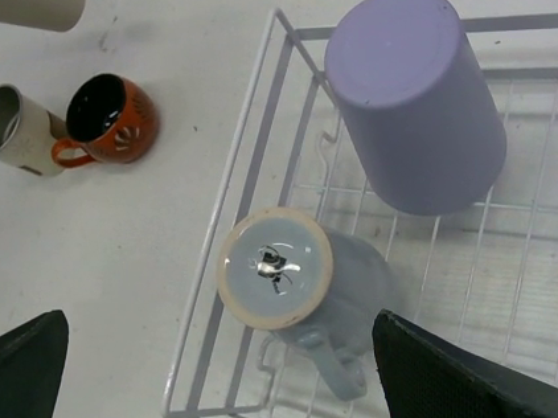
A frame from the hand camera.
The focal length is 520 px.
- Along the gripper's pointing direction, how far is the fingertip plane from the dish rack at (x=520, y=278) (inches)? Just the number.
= 4.6
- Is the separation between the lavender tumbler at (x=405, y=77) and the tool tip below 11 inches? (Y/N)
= Y
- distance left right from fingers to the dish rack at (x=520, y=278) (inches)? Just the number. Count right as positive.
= 7.7
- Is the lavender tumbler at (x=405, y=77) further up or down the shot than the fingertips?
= up
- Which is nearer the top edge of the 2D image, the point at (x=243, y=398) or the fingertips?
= the fingertips
